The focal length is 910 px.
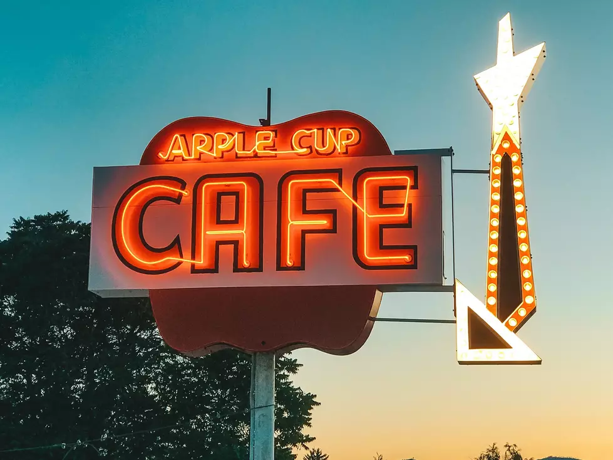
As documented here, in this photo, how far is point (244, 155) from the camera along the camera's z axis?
1622cm

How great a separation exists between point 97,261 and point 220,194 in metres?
2.45

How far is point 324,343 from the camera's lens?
1490cm

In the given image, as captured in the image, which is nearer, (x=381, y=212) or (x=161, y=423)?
(x=381, y=212)

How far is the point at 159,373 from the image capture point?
38065mm

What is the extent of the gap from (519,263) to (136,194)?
6703 mm

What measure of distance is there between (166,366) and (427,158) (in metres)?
24.8

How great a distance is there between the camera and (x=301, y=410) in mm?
37750

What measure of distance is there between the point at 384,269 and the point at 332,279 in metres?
0.88

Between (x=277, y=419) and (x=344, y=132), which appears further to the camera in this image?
(x=277, y=419)

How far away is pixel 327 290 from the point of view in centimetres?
1525

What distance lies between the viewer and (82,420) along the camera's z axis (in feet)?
118

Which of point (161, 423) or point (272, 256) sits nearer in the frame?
point (272, 256)

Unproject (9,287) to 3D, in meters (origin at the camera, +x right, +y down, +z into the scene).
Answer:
(-12.22, 2.38, 37.63)

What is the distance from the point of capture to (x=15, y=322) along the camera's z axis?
3725cm

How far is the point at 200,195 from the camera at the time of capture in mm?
16032

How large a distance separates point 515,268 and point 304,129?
4432 mm

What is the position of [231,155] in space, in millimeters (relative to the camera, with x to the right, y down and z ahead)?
(-1337, -1332, 16266)

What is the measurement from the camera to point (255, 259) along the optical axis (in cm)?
1562

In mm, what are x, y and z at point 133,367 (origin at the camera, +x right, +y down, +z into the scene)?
(-7010, 5555, 36940)

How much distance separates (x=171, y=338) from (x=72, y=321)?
905 inches
